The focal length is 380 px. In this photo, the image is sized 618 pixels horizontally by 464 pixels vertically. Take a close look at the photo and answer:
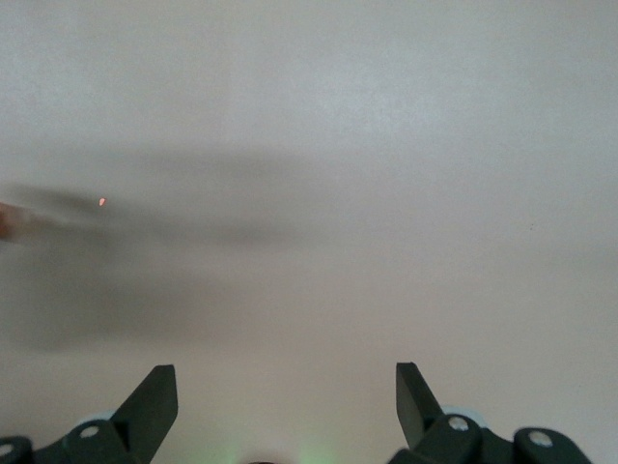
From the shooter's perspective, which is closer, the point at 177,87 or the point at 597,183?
the point at 177,87

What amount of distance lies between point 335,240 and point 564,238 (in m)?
0.362

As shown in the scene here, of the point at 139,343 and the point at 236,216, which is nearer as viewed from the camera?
the point at 236,216

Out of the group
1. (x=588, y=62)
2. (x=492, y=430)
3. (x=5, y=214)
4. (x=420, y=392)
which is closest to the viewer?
(x=420, y=392)

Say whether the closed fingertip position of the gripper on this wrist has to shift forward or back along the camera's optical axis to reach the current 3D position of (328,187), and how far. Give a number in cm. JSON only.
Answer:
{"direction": "forward", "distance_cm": 39.3}

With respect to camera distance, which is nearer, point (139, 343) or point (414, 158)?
point (414, 158)

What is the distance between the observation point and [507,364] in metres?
0.647

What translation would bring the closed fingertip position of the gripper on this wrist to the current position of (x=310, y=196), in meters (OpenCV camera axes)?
(0.009, -0.115, 0.397)

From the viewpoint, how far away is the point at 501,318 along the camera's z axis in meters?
0.622

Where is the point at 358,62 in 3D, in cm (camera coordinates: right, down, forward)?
(6.5, -23.5, 51.0)

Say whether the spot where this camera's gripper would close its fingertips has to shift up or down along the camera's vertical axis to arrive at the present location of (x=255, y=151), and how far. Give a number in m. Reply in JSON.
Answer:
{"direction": "up", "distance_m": 0.179}

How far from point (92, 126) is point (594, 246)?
784 millimetres

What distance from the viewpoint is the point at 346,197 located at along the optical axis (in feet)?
1.844

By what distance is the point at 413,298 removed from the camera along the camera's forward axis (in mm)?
609

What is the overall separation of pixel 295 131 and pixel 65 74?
1.069 feet

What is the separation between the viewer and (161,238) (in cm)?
57.5

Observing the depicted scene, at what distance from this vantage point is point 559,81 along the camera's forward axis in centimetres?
52.0

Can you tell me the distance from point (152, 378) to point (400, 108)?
49.2 centimetres

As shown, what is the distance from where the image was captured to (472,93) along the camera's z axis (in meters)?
0.523

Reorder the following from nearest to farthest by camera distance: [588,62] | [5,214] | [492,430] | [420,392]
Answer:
[420,392] < [588,62] < [5,214] < [492,430]

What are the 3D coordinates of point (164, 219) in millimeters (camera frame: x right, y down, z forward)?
(-223, -21, 567)

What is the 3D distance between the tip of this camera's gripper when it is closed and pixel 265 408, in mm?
565

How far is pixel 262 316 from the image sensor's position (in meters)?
0.614

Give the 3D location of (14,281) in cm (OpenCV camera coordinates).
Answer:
(-47.4, 7.7, 58.9)

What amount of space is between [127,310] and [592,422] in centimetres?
85.1

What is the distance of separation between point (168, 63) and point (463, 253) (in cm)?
51.7

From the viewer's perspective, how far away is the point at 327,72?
0.513 meters
